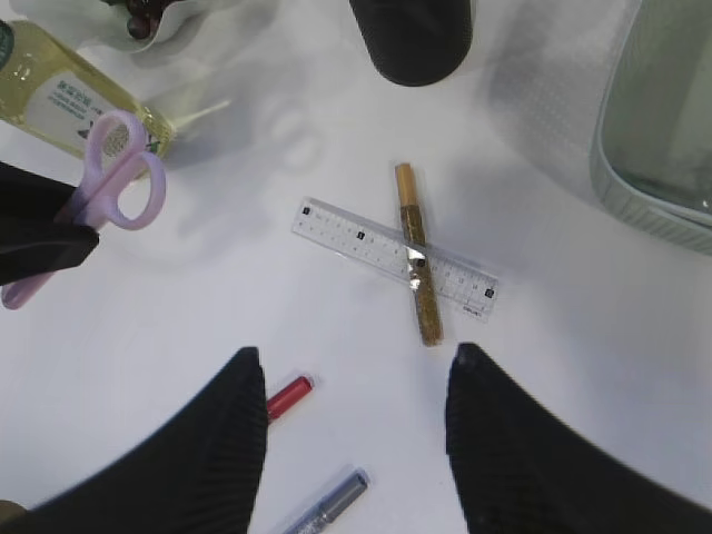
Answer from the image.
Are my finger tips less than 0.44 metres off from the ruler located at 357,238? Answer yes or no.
Yes.
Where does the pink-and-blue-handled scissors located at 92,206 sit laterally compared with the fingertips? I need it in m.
Left: 0.119 metres.
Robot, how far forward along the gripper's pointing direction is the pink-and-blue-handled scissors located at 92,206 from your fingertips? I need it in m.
0.145 metres.
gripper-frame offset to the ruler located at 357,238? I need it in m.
Right: 0.008 metres, down: 0.086 metres, forward: 0.263 metres.
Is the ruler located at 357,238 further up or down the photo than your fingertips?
Up.
